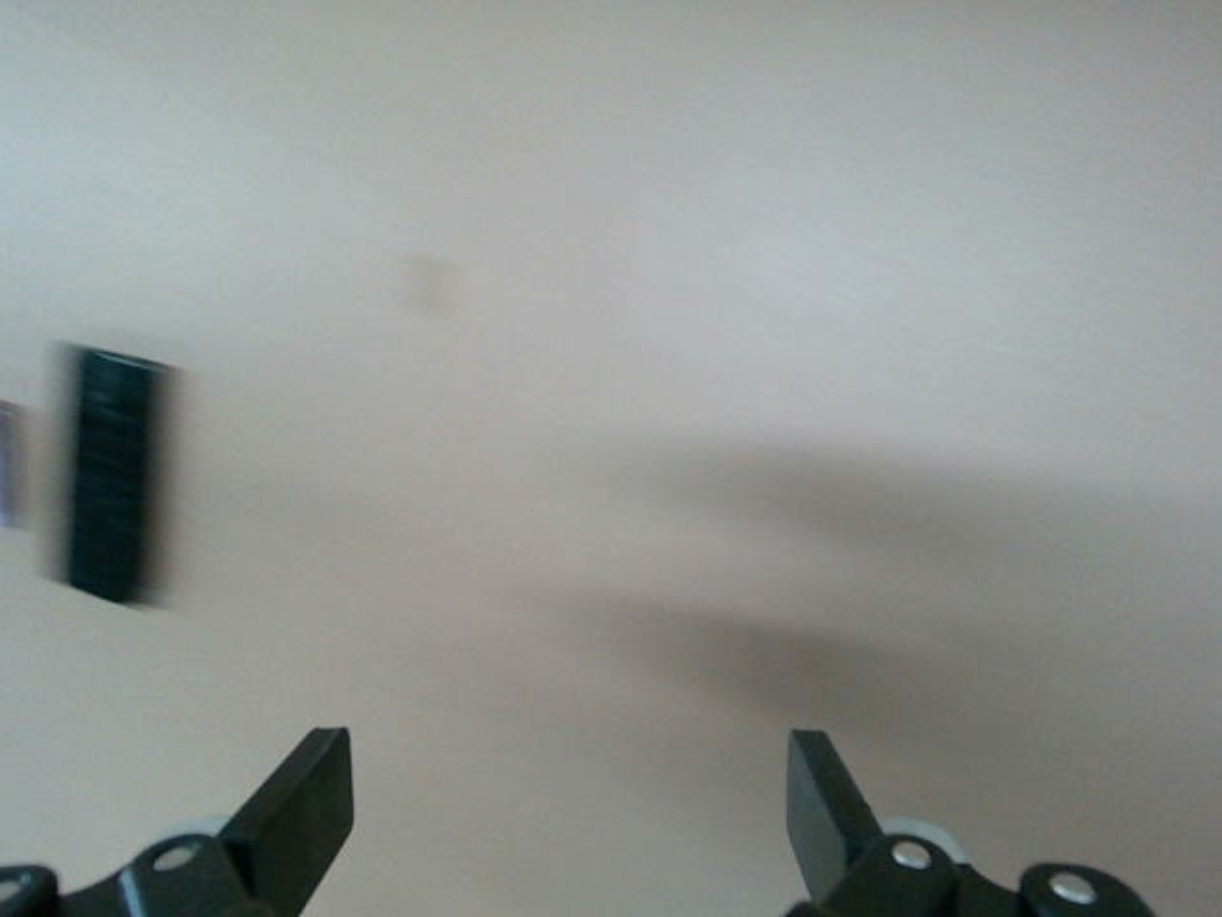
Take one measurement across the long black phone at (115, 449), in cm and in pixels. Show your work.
True span ≈ 16.3 cm
Edges: (108, 599), (120, 353)
Apparent span = sqrt((120 - 108)^2 + (599 - 353)^2) = 246 px
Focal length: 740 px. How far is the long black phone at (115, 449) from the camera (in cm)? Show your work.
Depth = focal length * true span / apparent span = 740 * 16.3 / 246 = 49.0 cm
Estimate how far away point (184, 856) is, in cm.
10.5
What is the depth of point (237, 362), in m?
0.427
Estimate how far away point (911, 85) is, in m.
0.308
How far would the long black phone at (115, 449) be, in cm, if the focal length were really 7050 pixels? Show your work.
Depth = focal length * true span / apparent span = 7050 * 16.3 / 246 = 467.1 cm
